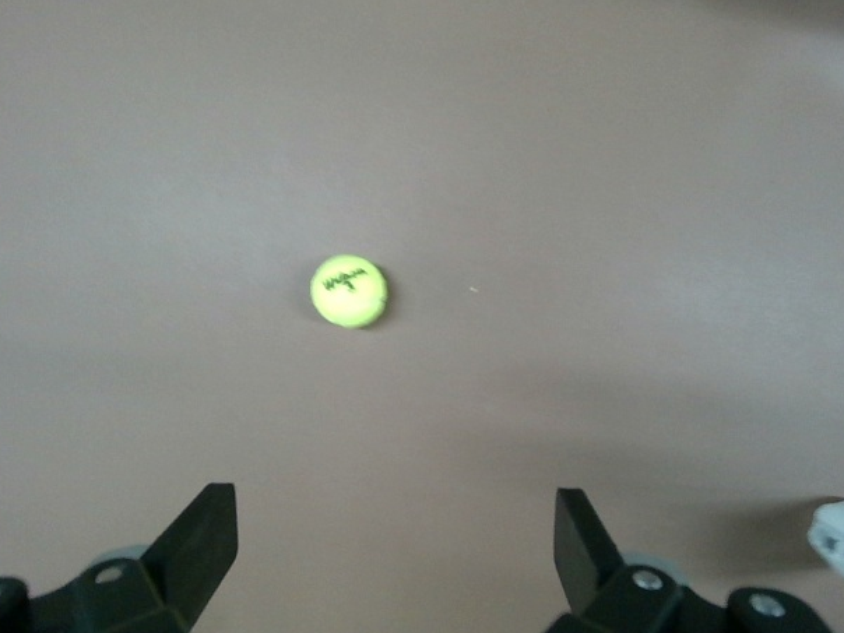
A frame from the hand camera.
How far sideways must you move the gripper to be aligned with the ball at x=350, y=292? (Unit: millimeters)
Left 64 mm.
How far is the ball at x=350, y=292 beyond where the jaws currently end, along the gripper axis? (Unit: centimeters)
34 cm.
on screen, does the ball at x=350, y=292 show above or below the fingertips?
Above.
